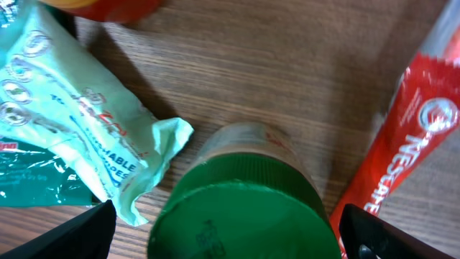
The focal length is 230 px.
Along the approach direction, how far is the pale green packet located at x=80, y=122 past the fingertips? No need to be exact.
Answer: 39 millimeters.
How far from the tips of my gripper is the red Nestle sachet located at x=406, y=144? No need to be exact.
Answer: 90 millimeters.
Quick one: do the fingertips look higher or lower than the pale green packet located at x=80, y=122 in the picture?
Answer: Lower.
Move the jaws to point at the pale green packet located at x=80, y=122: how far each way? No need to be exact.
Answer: 77 millimeters to the left, 24 millimeters up.
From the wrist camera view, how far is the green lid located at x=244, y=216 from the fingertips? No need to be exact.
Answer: 29 millimeters.
